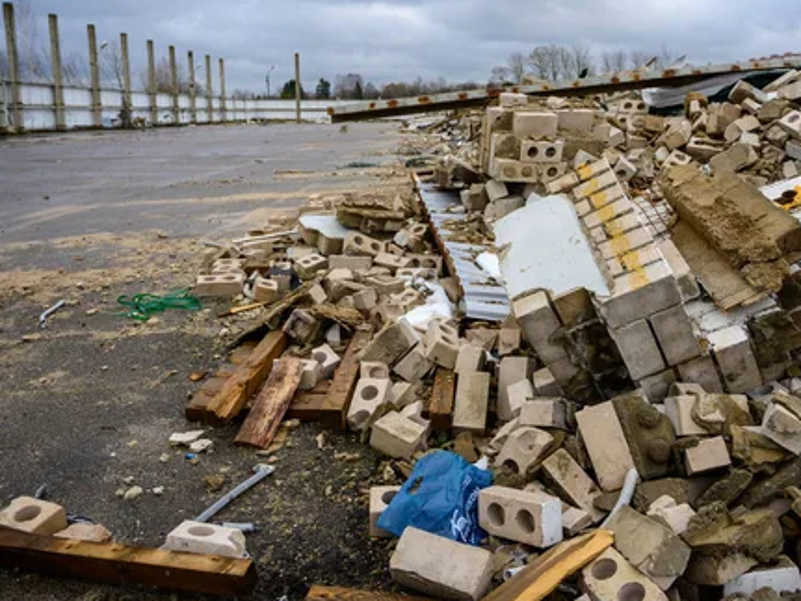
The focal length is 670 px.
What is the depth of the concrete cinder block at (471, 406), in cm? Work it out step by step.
Edge pixels: (476, 370), (469, 431)
Physical span ≈ 38.5 cm
Span in pixels = √((476 - 469)² + (431 - 370)²) = 61 px
Distance = focal length × physical span / span in pixels = 670 × 38.5 / 61 = 422.9 cm
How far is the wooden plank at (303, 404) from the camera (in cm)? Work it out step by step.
Edge pixels: (287, 411), (324, 411)
Physical span ≈ 24.2 cm
Span in pixels = 324 - 287 = 37 px
Distance = focal length × physical span / span in pixels = 670 × 24.2 / 37 = 438.2 cm
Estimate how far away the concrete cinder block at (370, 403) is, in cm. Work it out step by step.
Edge pixels: (375, 377), (357, 429)
Physical span ≈ 35.2 cm
Span in pixels = √((375 - 357)² + (429 - 377)²) = 55 px
Distance = focal length × physical span / span in pixels = 670 × 35.2 / 55 = 428.8 cm
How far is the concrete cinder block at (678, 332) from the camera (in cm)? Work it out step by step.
Edge pixels: (664, 310), (686, 362)
Physical span ≈ 30.5 cm
Span in pixels = √((686 - 664)² + (362 - 310)²) = 56 px
Distance = focal length × physical span / span in pixels = 670 × 30.5 / 56 = 364.9 cm
